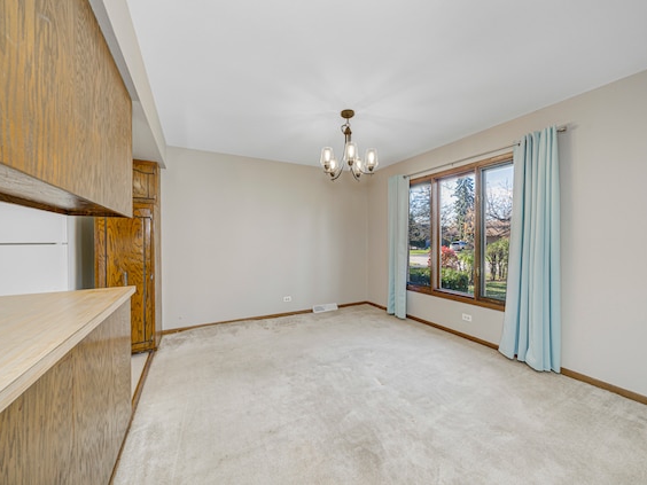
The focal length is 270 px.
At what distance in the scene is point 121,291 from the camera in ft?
5.82

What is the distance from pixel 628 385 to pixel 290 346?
318cm

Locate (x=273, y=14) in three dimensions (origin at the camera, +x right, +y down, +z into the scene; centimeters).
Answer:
(-30, -140, 169)

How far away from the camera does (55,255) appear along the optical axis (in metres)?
2.35

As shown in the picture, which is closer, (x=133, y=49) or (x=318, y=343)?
(x=133, y=49)

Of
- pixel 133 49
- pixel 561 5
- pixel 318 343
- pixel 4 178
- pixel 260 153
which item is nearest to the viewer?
pixel 4 178

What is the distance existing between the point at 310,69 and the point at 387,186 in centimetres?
306

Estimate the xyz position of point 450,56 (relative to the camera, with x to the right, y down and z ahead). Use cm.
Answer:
(96, -140, 203)

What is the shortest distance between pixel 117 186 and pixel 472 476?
265 cm

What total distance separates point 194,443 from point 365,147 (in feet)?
12.5

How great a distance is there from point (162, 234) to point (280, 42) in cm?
304

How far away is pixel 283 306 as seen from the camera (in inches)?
186

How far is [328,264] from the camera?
16.8ft

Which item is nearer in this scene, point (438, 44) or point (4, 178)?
point (4, 178)

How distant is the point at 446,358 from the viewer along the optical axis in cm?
298

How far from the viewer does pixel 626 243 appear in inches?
87.8

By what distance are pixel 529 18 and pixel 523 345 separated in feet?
9.38

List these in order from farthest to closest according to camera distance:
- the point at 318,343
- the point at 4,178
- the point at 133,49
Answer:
1. the point at 318,343
2. the point at 133,49
3. the point at 4,178

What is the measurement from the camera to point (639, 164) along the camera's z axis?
217cm

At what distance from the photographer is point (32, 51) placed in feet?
2.74

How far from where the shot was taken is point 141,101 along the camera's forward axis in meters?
2.09

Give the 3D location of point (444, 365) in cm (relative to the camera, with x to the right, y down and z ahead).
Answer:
(128, 129, 282)

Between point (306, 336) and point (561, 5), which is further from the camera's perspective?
point (306, 336)
